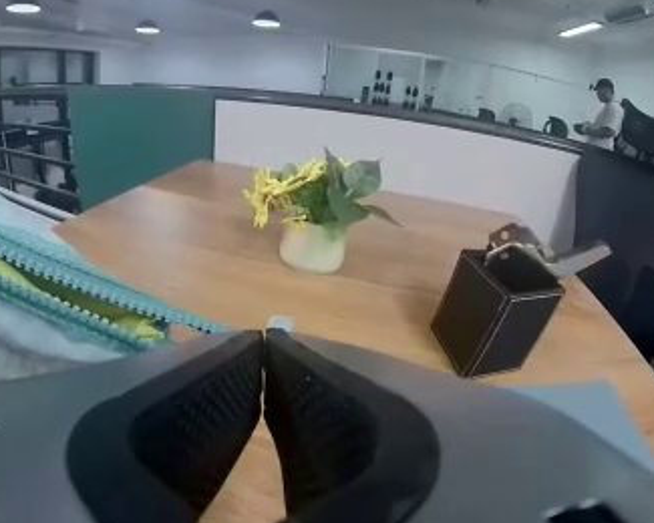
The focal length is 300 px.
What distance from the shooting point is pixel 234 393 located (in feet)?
0.325

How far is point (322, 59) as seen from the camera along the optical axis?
15.836ft

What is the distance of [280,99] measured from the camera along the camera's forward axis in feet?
2.571

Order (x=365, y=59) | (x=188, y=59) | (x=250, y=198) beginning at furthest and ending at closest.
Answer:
(x=365, y=59) → (x=188, y=59) → (x=250, y=198)

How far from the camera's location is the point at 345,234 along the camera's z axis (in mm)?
445

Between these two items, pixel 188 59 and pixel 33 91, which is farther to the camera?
pixel 188 59

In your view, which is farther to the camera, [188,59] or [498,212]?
[188,59]

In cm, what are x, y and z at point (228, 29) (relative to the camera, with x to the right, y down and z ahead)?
(-159.9, -395.4, 402.2)

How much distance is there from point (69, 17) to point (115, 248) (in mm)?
5332

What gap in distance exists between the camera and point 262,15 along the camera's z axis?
151.29 inches

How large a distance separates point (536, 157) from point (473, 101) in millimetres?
4792

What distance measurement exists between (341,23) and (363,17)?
0.392 metres

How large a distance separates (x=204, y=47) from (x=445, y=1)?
425.6 centimetres

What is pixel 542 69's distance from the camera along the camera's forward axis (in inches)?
156.10

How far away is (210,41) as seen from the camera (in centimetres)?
410.0

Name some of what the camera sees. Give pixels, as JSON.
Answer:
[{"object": "pouch", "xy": [3, 268]}]

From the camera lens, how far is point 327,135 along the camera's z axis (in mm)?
806

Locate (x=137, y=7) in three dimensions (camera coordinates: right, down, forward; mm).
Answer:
(-3122, -4200, 3294)
